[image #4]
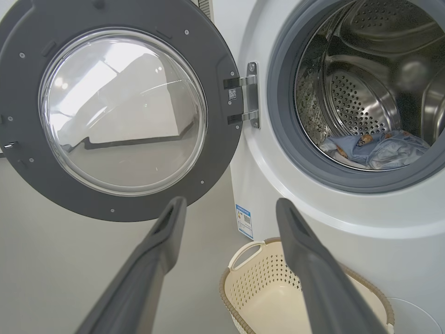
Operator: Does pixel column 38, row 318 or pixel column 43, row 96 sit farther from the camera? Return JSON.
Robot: {"result": "pixel column 38, row 318"}
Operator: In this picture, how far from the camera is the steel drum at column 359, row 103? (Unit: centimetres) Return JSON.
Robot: {"result_cm": 62.4}
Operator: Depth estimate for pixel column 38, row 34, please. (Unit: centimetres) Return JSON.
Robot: {"result_cm": 32.7}
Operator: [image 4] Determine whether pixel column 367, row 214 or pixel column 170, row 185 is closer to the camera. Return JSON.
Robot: {"result": "pixel column 367, row 214"}
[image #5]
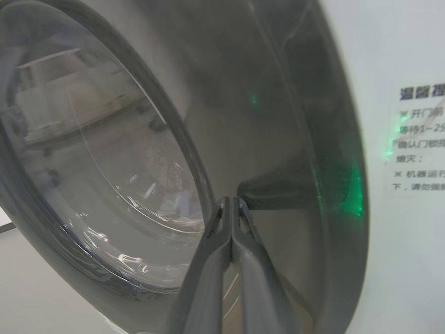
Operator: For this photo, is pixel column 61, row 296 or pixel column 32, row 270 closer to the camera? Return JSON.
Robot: {"result": "pixel column 61, row 296"}
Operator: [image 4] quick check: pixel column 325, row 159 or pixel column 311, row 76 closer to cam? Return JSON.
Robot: {"result": "pixel column 325, row 159"}
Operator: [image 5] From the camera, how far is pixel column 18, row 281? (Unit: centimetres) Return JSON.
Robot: {"result_cm": 78.1}
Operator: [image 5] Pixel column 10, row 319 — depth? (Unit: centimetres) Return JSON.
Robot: {"result_cm": 65.1}
